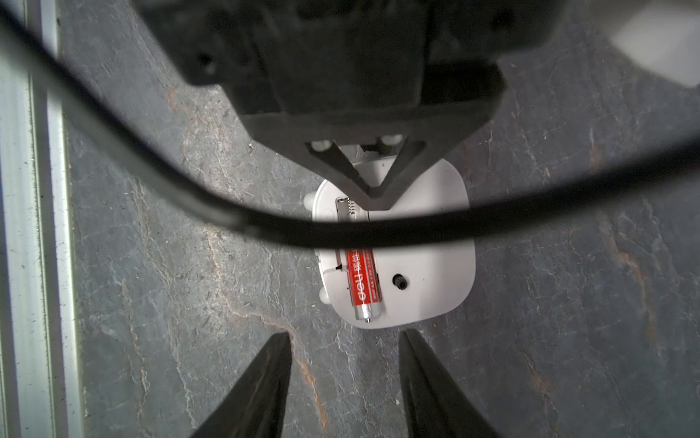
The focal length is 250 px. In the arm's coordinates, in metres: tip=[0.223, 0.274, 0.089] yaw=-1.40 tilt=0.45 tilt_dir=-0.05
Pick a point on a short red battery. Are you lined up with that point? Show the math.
Short red battery: at (362, 280)
Where the gripper would land: (337, 303)
Offset right in the image ~ 0.014 m
Offset up in the image ~ 0.014 m
Image right, in the arm's axes = (cos(yaw), sin(yaw)) = (cos(-1.40), sin(-1.40)) = (0.170, -0.985)
Image up, in the arm's axes = (-sin(yaw), cos(yaw)) = (0.985, 0.170)
Move = offset right * image right + offset up * image up = 0.014 * (0.170, -0.985) + 0.014 * (0.985, 0.170) = (0.016, -0.011) m
New position = tip + move = (0.223, 0.274) + (0.016, -0.011) = (0.239, 0.263) m
Length of the move = sqrt(0.016**2 + (-0.011)**2) = 0.019 m
Lined up (within 0.02 m)? 0.019 < 0.02, so yes
